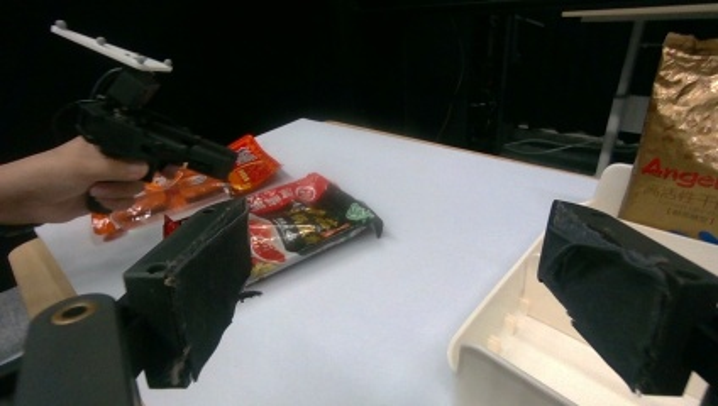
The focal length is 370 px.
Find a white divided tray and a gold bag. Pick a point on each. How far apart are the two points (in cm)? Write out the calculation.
White divided tray: at (498, 337), depth ≈ 26.1 cm
Gold bag: at (676, 127), depth ≈ 25.1 cm
Offset across the image ≈ 18.9 cm
Depth offset = 26.1 - 25.1 = 1.0 cm
Distance = √(offset across the image² + depth offset²) = √(18.9² + 1.0²) = 18.9 cm
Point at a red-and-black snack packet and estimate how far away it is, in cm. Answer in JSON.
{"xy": [305, 222], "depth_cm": 40.4}
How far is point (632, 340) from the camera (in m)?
0.07
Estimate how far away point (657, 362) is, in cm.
6.5
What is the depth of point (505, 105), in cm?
169.1
